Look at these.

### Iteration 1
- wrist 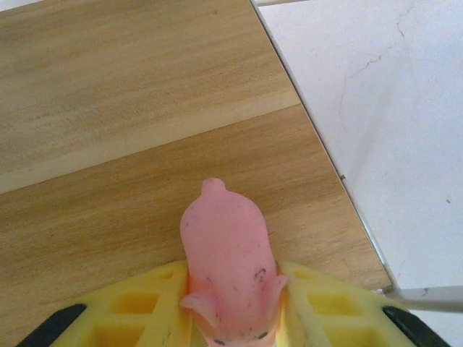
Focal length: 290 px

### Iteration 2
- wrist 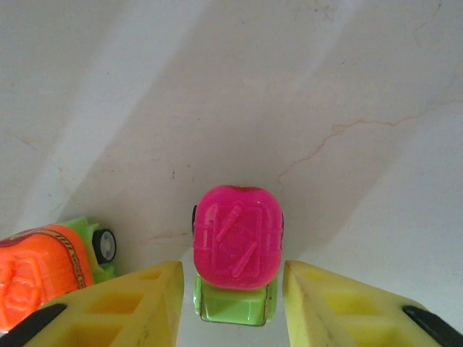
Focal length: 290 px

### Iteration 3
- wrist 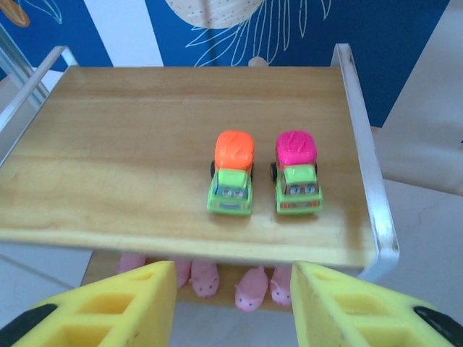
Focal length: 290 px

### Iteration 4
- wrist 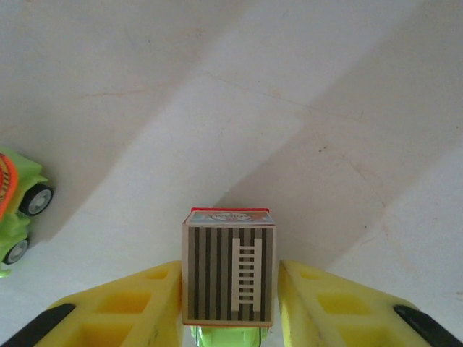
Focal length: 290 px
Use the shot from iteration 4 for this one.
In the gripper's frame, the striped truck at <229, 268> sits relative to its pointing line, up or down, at 0.6 inches up.
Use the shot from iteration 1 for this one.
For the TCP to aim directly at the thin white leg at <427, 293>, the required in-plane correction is 6.4 inches to the right and 4.9 inches down.
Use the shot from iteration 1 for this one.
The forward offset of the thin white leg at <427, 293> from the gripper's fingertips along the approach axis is 3.9 inches.
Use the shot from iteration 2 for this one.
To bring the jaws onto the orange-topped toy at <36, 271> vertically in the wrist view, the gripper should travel 0.5 inches up.
